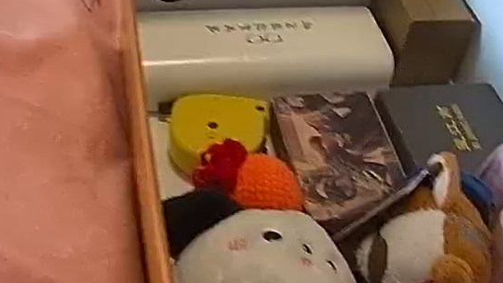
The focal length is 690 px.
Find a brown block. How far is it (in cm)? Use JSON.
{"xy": [428, 22], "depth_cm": 39.6}
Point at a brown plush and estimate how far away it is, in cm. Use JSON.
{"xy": [423, 243], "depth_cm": 26.8}
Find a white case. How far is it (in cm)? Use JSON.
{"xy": [267, 50], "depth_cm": 39.9}
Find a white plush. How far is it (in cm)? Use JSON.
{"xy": [267, 279], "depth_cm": 24.7}
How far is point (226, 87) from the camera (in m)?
0.39
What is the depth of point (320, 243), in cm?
27.2
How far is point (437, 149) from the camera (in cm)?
35.4
